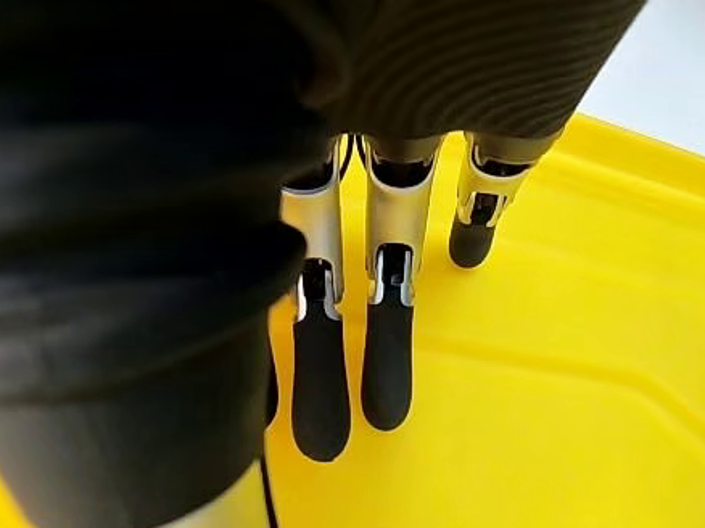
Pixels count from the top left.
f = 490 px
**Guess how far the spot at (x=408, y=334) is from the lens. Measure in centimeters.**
Around 15.4 cm.

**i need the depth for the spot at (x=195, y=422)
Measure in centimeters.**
Around 5.6 cm.

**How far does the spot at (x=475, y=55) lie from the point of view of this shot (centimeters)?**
Around 7.0 cm.

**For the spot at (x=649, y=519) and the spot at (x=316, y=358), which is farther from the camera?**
The spot at (x=649, y=519).

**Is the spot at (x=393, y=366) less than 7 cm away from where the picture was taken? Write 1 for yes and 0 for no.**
0

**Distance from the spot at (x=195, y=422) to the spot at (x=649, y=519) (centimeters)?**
Around 18.5 cm.

